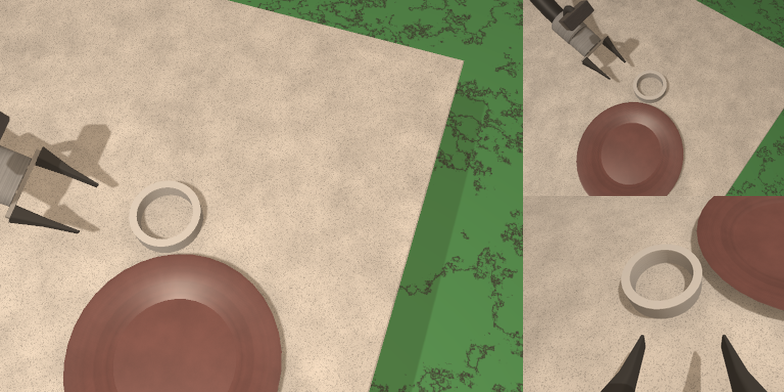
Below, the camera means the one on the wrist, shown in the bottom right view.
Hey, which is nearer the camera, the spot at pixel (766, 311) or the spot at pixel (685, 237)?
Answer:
The spot at pixel (766, 311)
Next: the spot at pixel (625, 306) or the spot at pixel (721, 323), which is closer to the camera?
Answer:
The spot at pixel (721, 323)
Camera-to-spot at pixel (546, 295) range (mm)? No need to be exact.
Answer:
275 mm
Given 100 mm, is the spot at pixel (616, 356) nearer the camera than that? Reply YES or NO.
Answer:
NO
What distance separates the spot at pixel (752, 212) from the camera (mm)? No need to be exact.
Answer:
285 mm
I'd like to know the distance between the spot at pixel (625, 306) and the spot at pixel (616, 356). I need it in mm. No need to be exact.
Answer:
62 mm
